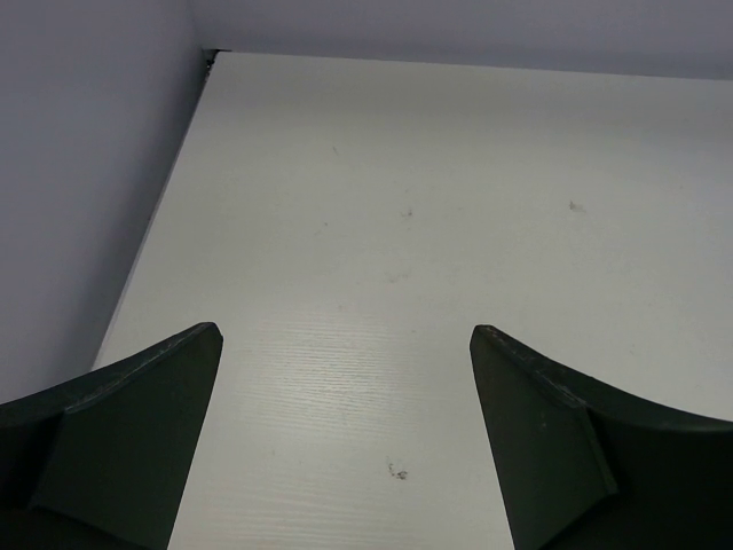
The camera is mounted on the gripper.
1. How far is the spot at pixel (x=404, y=125) from where the picture was taken in centimetres?
57.1
2. Is the distance from the camera to the spot at pixel (x=702, y=162) smaller than the distance from the camera to the spot at pixel (x=442, y=276)? (yes/no)
No
3. does the spot at pixel (x=470, y=76) exceed 42 cm in distance from the camera
(yes/no)
Yes
4. Order the spot at pixel (x=363, y=182) and the spot at pixel (x=594, y=57) by distance to the camera: which is closest?
spot at pixel (x=363, y=182)
5. What depth would a depth sensor at the camera report for the spot at pixel (x=140, y=136) in centimetres?
52.2
6. Next, the distance between the spot at pixel (x=404, y=125) and the spot at pixel (x=470, y=76). Answer in centimetres.
14.0
